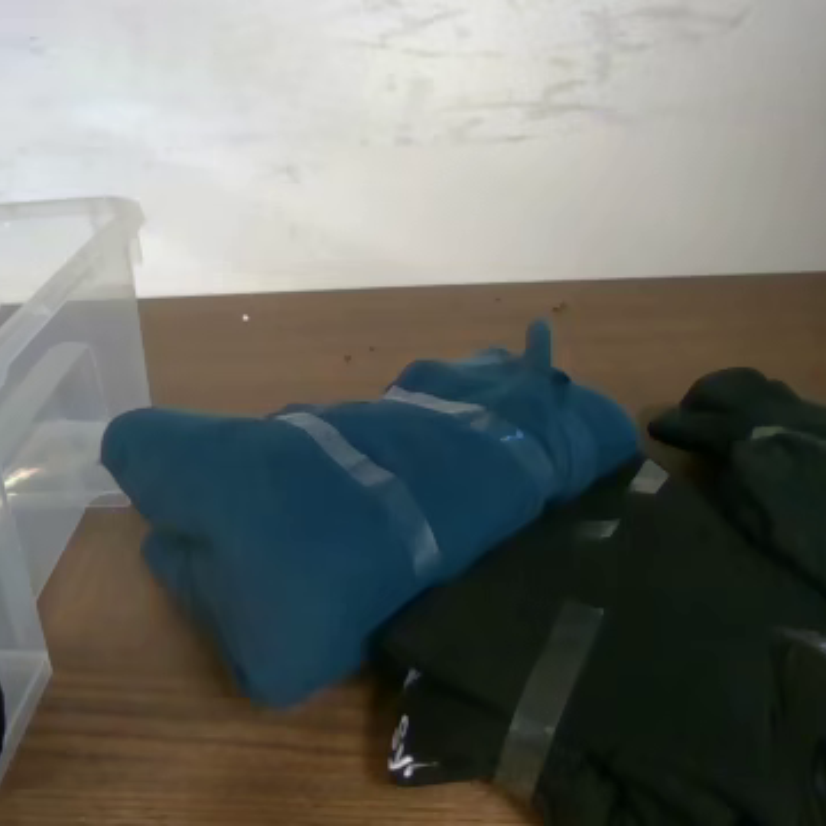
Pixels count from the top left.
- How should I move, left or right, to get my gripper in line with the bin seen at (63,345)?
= left
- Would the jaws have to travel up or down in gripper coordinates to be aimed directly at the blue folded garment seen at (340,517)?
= down
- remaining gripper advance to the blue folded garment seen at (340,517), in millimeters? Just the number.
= 150
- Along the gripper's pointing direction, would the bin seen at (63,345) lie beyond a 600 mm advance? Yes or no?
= No.
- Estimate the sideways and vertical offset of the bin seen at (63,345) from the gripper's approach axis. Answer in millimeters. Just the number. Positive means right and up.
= (-128, -37)
